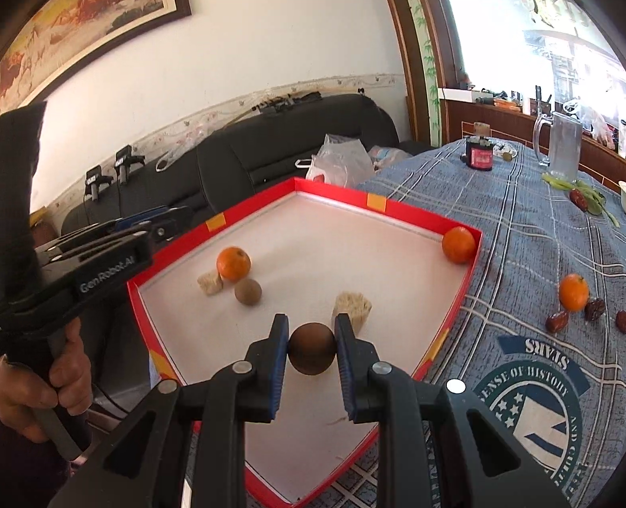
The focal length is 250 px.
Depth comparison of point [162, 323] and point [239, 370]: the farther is point [162, 323].
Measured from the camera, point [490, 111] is 743 millimeters away.
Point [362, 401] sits 65 millimeters from the camera.
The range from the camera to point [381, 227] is 264 millimeters.
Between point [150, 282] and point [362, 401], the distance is 259 millimeters.
